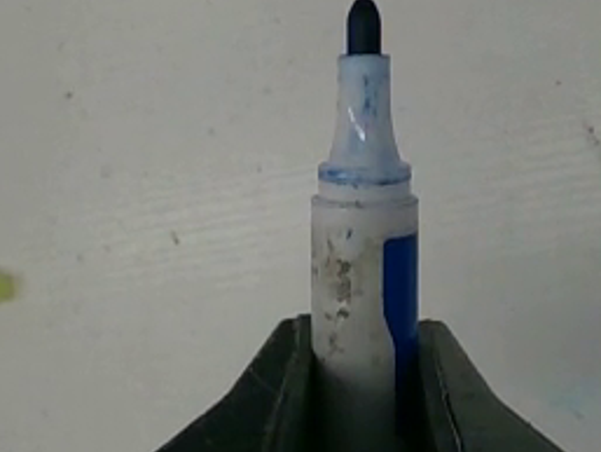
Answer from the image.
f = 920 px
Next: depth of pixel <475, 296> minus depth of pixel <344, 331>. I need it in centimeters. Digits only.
17.2
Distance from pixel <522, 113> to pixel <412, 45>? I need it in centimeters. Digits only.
4.4
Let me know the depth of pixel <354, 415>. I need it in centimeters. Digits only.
12.0
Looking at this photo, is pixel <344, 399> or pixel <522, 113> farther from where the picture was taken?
pixel <522, 113>
